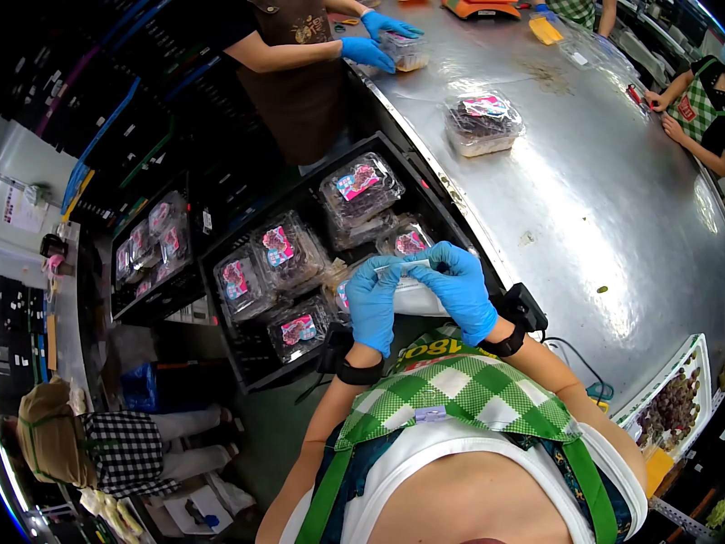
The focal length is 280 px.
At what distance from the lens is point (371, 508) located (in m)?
0.151

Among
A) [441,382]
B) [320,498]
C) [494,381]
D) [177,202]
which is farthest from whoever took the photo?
[177,202]

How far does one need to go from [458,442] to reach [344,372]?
171 millimetres

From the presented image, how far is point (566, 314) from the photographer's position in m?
0.452

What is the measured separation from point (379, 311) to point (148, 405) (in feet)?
4.363

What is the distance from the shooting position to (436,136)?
0.609 metres

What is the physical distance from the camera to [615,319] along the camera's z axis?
0.417m

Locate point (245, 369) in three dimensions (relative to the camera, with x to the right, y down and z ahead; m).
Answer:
(-0.288, 0.236, 0.615)

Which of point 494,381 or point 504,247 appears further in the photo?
point 504,247

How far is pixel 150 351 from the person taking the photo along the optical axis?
1334 millimetres

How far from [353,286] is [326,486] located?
20.8cm

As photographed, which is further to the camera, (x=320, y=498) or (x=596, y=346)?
(x=596, y=346)

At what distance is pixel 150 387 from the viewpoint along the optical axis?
92.8cm

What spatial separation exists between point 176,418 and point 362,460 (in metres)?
1.411

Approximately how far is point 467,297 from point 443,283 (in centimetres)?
3.1

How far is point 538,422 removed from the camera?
0.164m

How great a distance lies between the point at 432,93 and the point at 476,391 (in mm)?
757

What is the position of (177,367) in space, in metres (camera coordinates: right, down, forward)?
(-0.927, 0.460, 1.110)

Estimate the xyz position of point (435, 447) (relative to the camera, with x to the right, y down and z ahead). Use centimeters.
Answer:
(5.7, 14.0, 18.6)

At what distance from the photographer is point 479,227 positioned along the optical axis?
0.522 meters

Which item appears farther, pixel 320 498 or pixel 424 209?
pixel 424 209

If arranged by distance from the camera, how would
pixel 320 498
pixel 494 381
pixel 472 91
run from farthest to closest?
pixel 472 91, pixel 494 381, pixel 320 498

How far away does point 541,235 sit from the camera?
0.501m
